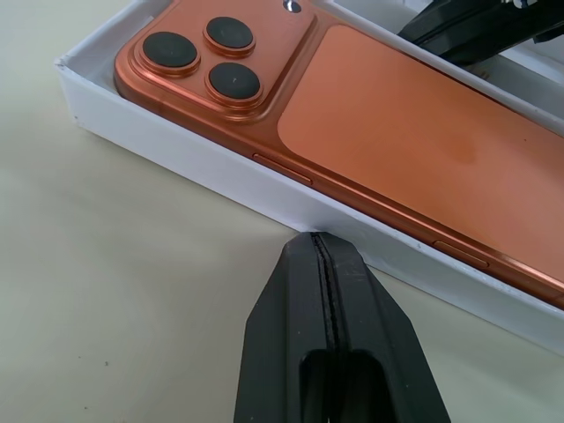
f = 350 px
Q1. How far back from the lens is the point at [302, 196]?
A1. 8.4 cm

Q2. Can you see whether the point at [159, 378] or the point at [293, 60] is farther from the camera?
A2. the point at [293, 60]

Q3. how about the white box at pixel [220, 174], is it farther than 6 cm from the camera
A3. yep

